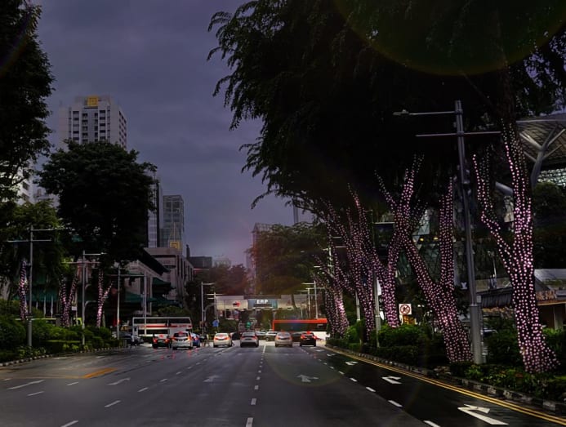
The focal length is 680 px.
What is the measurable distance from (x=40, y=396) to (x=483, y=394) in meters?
13.2

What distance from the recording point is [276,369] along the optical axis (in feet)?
108

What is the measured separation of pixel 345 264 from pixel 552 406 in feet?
134

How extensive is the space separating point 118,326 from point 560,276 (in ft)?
155

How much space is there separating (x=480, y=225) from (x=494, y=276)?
11.5 meters

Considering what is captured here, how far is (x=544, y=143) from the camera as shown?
71.6m

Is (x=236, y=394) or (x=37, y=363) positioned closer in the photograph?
(x=236, y=394)

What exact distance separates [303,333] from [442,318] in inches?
2101

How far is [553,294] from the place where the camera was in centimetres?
4666

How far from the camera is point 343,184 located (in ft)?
125

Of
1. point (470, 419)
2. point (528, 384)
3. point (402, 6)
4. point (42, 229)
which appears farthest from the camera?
point (42, 229)

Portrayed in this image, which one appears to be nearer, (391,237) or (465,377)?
(465,377)

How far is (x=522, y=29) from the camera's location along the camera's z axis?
2041 cm

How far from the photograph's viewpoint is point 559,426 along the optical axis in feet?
44.0

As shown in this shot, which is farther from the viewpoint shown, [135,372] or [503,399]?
[135,372]

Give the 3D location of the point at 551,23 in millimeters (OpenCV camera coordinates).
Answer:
(7911, -5603, 19953)

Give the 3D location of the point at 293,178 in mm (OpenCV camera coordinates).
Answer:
(593, -1961, 37844)

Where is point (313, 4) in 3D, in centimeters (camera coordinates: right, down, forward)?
(115, -798, 2588)

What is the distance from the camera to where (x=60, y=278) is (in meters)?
58.6

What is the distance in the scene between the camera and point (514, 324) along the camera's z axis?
1248 inches

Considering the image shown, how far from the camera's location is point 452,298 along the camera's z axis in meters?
28.1

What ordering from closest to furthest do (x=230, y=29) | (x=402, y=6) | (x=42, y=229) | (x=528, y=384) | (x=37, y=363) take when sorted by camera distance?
(x=528, y=384) → (x=402, y=6) → (x=230, y=29) → (x=37, y=363) → (x=42, y=229)

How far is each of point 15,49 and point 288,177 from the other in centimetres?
1611
